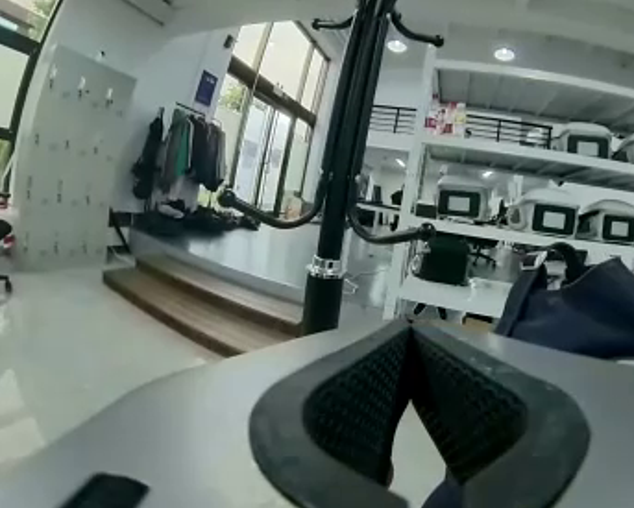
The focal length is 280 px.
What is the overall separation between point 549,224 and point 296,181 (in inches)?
230.12

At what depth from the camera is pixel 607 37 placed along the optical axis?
89.3cm

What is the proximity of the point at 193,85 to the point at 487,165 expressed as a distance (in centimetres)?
391.4

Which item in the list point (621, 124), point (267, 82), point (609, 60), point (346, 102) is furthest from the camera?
point (267, 82)

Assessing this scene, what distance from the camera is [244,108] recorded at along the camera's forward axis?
4699 mm

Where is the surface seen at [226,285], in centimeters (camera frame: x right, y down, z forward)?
(-76.7, 27.5, 248.9)

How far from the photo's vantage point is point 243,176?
521.1cm

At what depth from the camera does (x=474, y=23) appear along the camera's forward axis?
1.400 metres

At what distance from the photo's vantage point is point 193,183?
12.831 ft

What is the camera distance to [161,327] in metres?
2.007

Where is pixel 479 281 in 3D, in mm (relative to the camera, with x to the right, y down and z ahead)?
(983, 212, 1554)

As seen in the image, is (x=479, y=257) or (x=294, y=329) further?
(x=479, y=257)

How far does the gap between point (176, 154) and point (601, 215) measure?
4109mm

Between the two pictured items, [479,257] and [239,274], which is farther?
[479,257]

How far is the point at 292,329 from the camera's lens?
6.582 ft

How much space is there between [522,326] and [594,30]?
2.547 meters

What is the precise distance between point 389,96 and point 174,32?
15.444 feet

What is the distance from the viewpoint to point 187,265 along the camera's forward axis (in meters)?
2.765

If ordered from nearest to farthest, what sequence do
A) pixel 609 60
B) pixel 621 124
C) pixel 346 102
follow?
pixel 346 102
pixel 621 124
pixel 609 60

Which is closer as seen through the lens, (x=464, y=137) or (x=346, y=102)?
(x=346, y=102)

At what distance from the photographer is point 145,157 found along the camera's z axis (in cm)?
320.5

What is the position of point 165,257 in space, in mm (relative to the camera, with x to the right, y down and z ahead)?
(-1515, 79, 2846)

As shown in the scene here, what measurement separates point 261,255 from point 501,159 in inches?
102.87
